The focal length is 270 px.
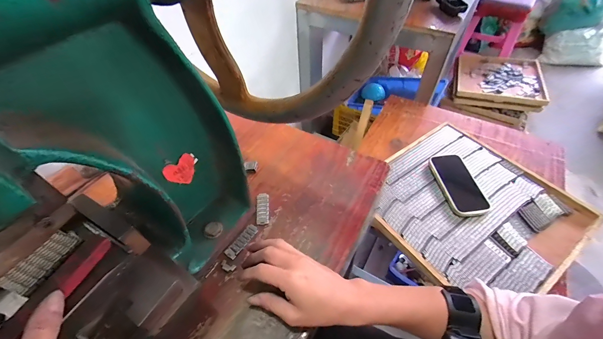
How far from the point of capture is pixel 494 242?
570 millimetres

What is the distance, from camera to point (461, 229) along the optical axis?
0.589 metres

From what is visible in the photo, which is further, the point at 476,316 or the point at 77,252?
the point at 476,316

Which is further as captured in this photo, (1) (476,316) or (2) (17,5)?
(1) (476,316)

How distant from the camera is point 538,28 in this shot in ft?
6.476

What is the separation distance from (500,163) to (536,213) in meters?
0.144

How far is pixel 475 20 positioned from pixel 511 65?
48.2 centimetres

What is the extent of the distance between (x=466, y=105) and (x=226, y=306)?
1616 mm

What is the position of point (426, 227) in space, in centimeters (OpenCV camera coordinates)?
(27.0, 12.6, 59.1)

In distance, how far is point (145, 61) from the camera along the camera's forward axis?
0.236 m

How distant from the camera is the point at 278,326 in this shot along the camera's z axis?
0.314 metres

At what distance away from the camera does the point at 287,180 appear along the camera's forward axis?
45.0cm

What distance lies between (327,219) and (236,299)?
0.160m

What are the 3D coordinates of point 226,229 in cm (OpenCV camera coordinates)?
(-10.9, 8.7, 39.7)

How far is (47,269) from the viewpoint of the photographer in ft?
0.758

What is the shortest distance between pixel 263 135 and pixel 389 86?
3.289ft

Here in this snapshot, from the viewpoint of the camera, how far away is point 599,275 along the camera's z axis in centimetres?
103.7

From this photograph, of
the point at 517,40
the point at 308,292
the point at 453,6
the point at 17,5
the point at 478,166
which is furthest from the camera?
the point at 517,40

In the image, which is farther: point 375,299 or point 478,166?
point 478,166

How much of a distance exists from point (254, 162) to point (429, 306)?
316mm

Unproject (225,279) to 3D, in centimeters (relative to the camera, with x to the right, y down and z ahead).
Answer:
(-9.7, 14.1, 35.0)

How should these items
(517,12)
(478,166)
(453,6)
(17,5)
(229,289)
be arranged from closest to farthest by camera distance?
(17,5)
(229,289)
(478,166)
(453,6)
(517,12)

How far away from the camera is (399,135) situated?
806mm
